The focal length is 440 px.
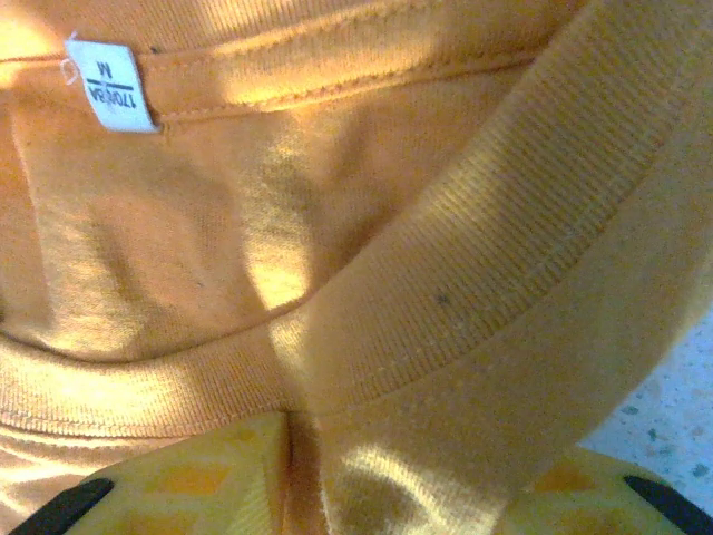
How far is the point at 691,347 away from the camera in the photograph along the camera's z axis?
75mm

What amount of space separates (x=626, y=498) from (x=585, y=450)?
1.3 centimetres

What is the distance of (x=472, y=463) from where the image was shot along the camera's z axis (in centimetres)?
6.3

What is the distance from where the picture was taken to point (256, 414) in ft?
0.300

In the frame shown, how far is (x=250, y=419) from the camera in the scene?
0.086m

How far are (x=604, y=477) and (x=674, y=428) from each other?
2.5 centimetres

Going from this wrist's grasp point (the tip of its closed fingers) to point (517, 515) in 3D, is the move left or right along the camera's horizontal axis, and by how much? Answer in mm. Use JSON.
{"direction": "right", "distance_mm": 19}

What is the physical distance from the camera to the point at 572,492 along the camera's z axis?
6.0 centimetres

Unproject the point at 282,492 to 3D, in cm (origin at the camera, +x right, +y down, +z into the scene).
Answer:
(-1.6, 4.5, 8.9)

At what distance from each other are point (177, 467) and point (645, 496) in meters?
0.069

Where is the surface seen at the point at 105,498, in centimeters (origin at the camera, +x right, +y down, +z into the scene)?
(-3.5, 3.2, 6.0)

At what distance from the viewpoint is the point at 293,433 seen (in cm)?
8.7

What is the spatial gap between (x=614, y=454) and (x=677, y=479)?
0.035 feet

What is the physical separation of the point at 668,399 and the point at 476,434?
41 mm

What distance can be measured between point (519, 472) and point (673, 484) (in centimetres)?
3.9

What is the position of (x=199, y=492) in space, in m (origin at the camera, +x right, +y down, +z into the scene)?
(-0.023, 0.032, 0.062)

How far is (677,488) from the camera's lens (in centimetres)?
7.8

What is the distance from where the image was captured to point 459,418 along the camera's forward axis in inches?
2.49

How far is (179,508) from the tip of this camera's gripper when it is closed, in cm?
4.3

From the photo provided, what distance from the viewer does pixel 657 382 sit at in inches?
3.01
